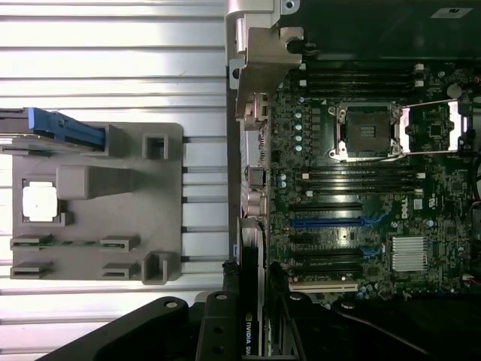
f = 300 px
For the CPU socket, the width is 0.09 meters.
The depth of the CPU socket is 0.38 meters.
